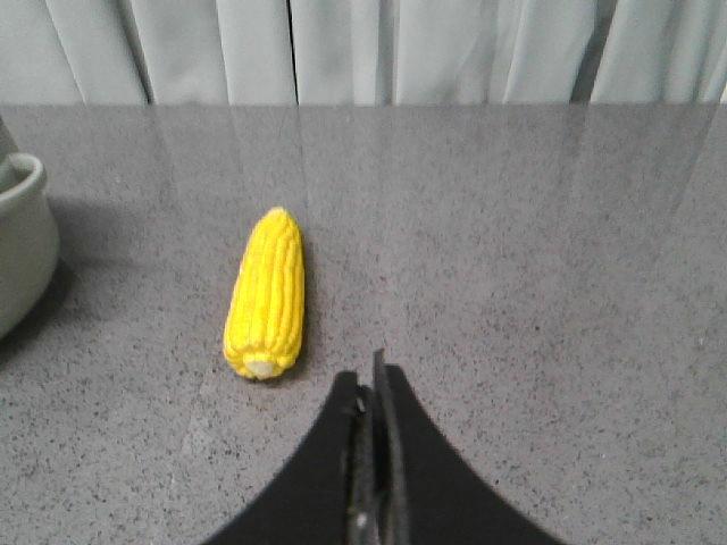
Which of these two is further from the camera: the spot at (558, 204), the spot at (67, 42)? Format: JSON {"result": "spot at (67, 42)"}
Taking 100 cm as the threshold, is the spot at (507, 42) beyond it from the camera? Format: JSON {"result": false}
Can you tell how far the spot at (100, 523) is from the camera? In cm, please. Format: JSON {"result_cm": 30.5}
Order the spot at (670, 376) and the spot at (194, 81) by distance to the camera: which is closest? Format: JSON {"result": "spot at (670, 376)"}
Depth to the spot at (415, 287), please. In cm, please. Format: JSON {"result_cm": 45.4}
